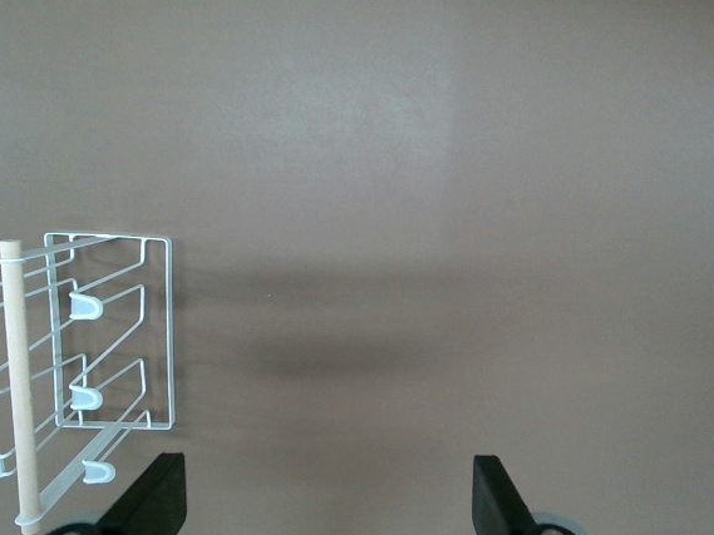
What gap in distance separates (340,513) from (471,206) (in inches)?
16.17

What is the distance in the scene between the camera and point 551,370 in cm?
57.7

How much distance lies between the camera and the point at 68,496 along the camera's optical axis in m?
0.591

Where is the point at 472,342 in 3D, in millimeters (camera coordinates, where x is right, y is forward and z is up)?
(136, 568, -89)

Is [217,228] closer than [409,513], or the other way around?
[217,228]

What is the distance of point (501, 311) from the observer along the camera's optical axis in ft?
1.843

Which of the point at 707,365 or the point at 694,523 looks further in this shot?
the point at 694,523

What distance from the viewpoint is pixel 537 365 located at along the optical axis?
575 mm

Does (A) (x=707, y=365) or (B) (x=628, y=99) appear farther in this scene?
(A) (x=707, y=365)

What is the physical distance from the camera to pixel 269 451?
58.6 cm

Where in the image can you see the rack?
(97,356)

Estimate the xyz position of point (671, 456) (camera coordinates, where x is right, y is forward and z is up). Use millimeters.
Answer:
(401, 604, -241)

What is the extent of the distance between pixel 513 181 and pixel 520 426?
0.298 metres

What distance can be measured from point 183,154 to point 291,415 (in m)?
0.321

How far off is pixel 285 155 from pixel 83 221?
0.232 m

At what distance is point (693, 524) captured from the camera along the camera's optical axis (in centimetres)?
62.3

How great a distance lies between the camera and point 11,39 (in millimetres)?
495

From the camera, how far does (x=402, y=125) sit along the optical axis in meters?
0.521
